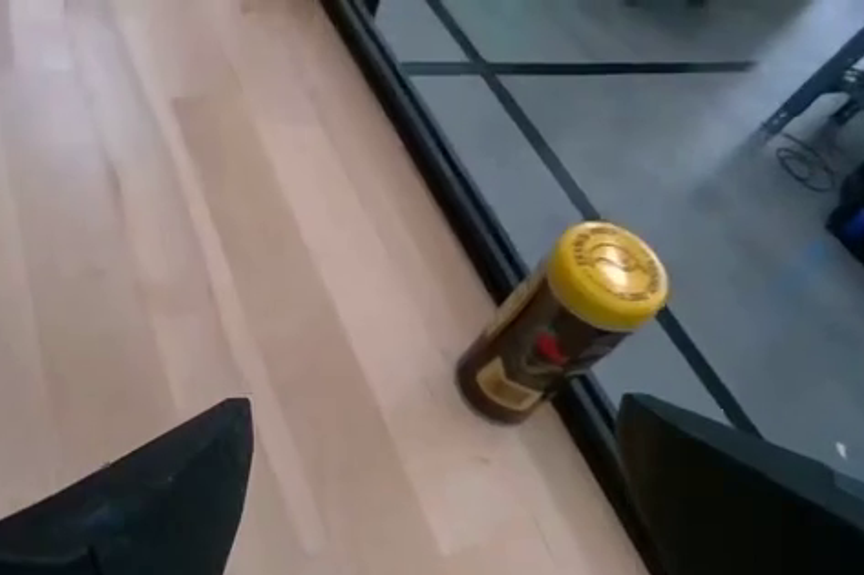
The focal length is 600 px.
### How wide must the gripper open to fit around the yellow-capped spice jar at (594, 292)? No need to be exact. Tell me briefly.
5 cm or so.

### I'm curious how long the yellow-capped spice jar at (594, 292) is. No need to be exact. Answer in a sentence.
I'd say 12 cm.

